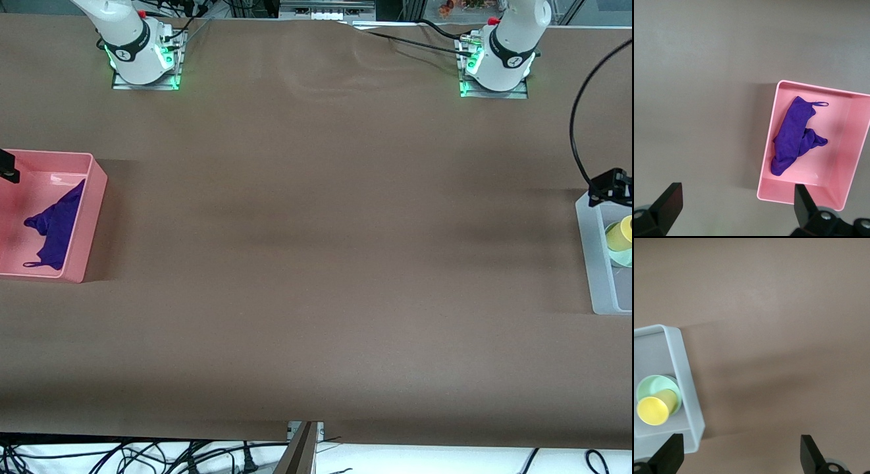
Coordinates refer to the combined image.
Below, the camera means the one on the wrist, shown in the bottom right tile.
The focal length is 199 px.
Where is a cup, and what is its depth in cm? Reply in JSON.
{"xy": [654, 408], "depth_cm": 47.0}
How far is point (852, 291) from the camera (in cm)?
50.4
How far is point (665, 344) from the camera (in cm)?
54.7
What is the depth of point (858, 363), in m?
0.54
